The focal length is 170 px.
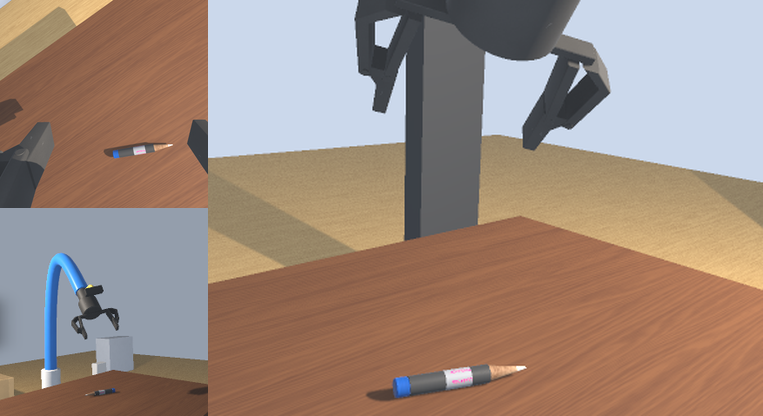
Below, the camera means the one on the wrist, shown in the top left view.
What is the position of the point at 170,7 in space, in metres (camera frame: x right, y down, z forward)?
(0.146, -0.214, 0.369)

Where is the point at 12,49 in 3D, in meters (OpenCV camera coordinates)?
(-0.698, -0.417, 1.314)

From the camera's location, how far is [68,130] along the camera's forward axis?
35.9cm

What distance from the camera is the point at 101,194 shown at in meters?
0.31

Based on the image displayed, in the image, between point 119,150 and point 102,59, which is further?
point 102,59

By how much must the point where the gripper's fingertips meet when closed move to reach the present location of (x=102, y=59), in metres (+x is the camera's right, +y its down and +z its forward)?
(-0.016, -0.123, 0.254)

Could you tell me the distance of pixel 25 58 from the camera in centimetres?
126.4

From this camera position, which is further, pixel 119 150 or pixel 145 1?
pixel 145 1

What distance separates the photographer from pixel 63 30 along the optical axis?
123.9cm

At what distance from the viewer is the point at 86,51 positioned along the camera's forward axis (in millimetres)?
395

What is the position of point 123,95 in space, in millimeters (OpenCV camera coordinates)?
(41, -17, 347)

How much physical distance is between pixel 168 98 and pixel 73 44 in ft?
0.83

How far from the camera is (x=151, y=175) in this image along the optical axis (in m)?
0.30

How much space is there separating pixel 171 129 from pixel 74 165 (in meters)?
0.20

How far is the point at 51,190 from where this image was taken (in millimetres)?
338

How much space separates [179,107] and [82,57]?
0.24 meters

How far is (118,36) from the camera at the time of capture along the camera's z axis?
0.38 metres

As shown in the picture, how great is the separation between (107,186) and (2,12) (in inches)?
66.60

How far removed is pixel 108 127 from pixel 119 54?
0.526 feet

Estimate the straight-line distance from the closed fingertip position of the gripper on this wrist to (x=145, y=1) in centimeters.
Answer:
37.6

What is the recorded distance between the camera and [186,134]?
0.30 metres

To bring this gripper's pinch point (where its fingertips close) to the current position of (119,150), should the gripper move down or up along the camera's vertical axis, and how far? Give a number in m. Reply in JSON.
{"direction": "down", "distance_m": 0.064}

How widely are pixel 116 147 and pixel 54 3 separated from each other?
1380mm
